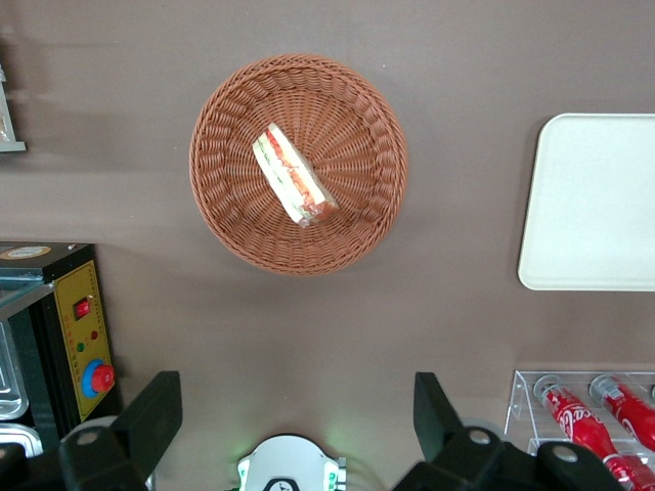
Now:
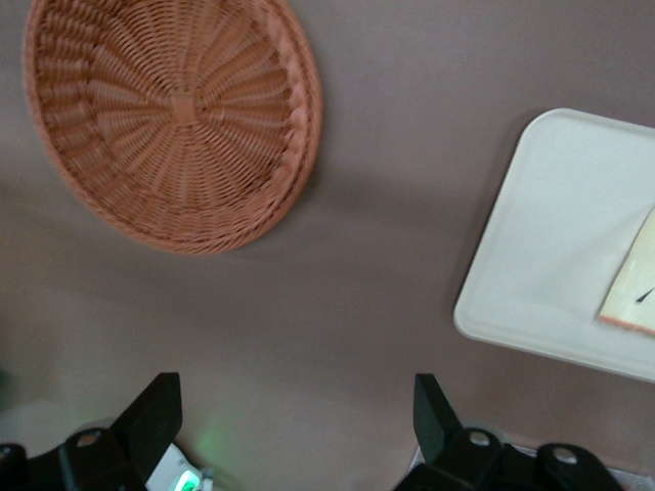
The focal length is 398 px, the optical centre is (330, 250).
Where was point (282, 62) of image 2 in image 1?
[366, 123]
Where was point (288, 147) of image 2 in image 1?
[378, 181]
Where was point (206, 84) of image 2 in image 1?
[312, 149]
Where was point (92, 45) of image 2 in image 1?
[226, 141]
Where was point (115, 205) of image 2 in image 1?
[255, 250]
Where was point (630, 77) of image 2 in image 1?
[603, 84]
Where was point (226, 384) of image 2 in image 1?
[349, 378]
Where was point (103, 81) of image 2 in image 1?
[235, 164]
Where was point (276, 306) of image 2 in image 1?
[381, 303]
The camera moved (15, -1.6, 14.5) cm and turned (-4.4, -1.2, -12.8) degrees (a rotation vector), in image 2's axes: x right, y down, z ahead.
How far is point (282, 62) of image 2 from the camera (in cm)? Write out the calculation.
In image 1: (366, 123)
Lens distortion: small
Corrected for the turn = (366, 123) rotated by (4.4, 1.2, 12.8) degrees = (407, 101)
Shift in x = 407 - 282 = 125 px
Pixels from centre = 407 - 330 = 77 px
Depth = (focal length * move right - pixels from centre * move ahead) / shift = (398 * 15 - 77 * 14.5) / 125 = (5970 - 1116.5) / 125 = 4853.5 / 125 = 38.8 cm
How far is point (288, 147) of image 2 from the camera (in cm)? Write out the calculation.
In image 1: (378, 181)
Lens distortion: small
Corrected for the turn = (378, 181) rotated by (4.4, 1.2, 12.8) degrees = (405, 163)
Shift in x = 405 - 288 = 117 px
Pixels from centre = 405 - 330 = 75 px
Depth = (focal length * move right - pixels from centre * move ahead) / shift = (398 * 15 - 75 * 14.5) / 117 = (5970 - 1087.5) / 117 = 4882.5 / 117 = 41.7 cm
